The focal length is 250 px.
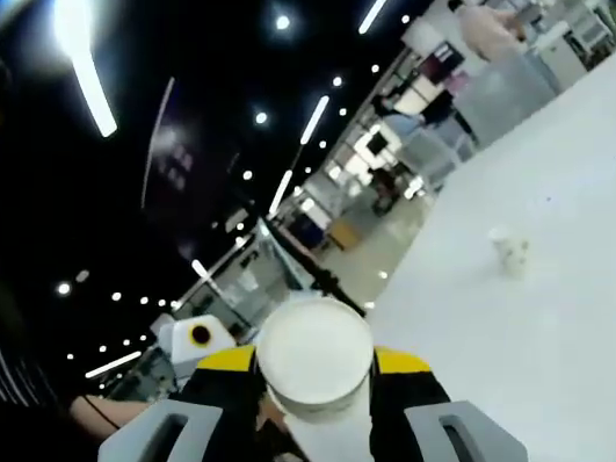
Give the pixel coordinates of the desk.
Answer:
(555, 341)

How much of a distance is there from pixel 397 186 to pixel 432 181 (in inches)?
127.39

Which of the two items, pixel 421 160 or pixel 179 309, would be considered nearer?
pixel 421 160

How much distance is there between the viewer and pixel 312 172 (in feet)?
19.350

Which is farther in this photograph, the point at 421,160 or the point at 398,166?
the point at 398,166

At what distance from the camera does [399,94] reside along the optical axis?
4.818 m

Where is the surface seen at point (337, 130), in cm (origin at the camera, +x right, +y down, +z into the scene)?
(72.1, -253.6, 583.8)

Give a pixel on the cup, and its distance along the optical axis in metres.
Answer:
(314, 359), 0.089 metres

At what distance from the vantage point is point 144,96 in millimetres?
1786

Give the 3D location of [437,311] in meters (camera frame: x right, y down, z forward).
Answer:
(0.247, 0.152, 0.405)

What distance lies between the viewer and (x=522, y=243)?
0.256 metres

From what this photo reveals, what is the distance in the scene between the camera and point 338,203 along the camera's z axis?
5.518 meters

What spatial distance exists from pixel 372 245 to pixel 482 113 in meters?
3.870

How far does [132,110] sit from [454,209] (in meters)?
2.723

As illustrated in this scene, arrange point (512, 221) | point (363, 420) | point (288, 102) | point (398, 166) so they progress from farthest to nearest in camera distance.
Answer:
point (398, 166), point (288, 102), point (512, 221), point (363, 420)

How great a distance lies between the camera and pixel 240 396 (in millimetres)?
64

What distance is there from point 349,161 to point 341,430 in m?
5.637

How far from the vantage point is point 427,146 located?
1803 millimetres

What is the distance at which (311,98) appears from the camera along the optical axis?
13.514 ft
